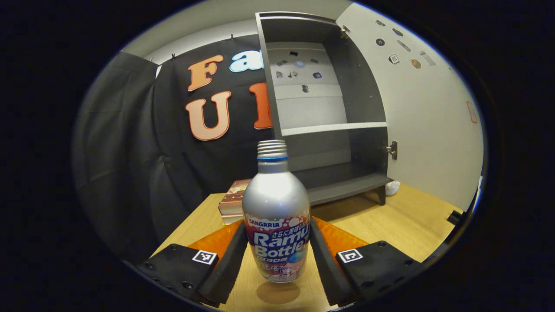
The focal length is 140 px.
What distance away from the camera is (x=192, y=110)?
73.0 cm

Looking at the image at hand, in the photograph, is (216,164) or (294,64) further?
(216,164)

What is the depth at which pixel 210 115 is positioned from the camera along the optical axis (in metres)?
0.749

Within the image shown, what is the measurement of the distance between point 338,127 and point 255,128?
21.59 inches

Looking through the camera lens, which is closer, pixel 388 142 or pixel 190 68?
pixel 388 142

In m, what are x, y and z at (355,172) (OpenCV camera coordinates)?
(0.287, 0.060, 0.476)

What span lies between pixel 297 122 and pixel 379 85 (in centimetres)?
40.4

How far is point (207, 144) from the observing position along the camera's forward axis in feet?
2.556

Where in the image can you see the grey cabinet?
[330, 130]

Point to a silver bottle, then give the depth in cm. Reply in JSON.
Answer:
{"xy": [276, 216], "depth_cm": 9.6}

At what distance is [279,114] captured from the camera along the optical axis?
0.599 meters

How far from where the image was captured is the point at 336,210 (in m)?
0.457

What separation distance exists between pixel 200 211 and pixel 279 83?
31.66 inches

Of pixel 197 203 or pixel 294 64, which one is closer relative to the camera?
pixel 294 64

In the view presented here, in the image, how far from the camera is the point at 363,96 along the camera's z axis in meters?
0.433

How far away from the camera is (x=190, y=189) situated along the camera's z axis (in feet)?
2.759

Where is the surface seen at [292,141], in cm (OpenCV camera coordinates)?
(5.0, -8.1, 58.8)

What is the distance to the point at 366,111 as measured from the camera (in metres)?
0.450

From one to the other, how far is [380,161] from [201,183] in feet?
3.343
